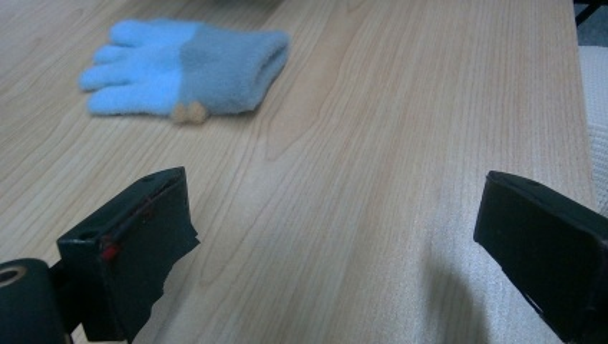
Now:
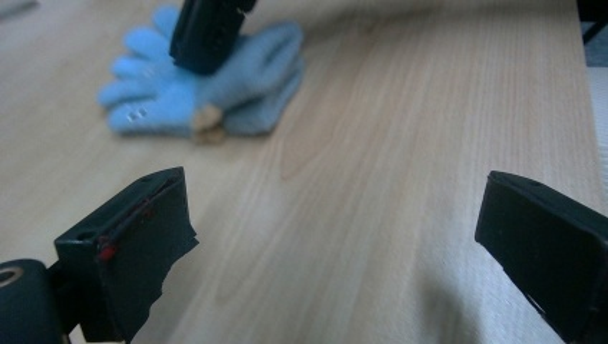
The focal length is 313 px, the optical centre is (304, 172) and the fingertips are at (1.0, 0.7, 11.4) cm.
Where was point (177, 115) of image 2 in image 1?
[160, 101]
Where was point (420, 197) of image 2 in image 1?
[408, 177]
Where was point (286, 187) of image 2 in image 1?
[271, 168]
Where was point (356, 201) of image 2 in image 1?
[342, 182]
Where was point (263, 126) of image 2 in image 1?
[246, 105]
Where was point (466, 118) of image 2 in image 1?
[456, 96]
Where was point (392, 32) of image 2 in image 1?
[382, 8]
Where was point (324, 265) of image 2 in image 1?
[310, 248]
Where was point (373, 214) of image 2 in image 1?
[360, 195]
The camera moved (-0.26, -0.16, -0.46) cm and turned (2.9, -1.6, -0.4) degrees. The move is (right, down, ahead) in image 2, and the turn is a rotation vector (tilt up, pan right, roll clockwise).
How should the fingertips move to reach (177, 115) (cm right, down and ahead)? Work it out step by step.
Match in image 1: (160, 101)
Lens distortion: small
With the camera's turn undone = (160, 101) rotated by (-2.9, 1.6, 0.4) degrees = (172, 117)
Parallax in x = 172 - 177 = -5 px, too small to triangulate
Estimated depth ≈ 16.7 cm
Right of the camera = (x - centre x) × depth / focal length = (177 - 304) × 16.7 / 313 = -6.8 cm
Down from the camera = (y - centre y) × depth / focal length = (115 - 172) × 16.7 / 313 = -3.0 cm
Offset = (right, down, depth) - fingertips = (-6.8, -3.0, 16.7) - (1.0, 0.7, 11.4) = (-7.8, -3.7, 5.3) cm
Between the fingers? no
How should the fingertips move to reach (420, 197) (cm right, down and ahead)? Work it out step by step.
Match in image 1: (408, 177)
Lens distortion: small
With the camera's turn undone = (408, 177) rotated by (-2.9, 1.6, 0.4) degrees = (418, 194)
Parallax in y = 194 - 197 = -3 px, too small to triangulate
Estimated depth ≈ 13.3 cm
Right of the camera = (x - centre x) × depth / focal length = (420 - 304) × 13.3 / 313 = 4.9 cm
Down from the camera = (y - centre y) × depth / focal length = (197 - 172) × 13.3 / 313 = 1.1 cm
Offset = (right, down, depth) - fingertips = (4.9, 1.1, 13.3) - (1.0, 0.7, 11.4) = (3.9, 0.4, 1.9) cm
Between the fingers? no
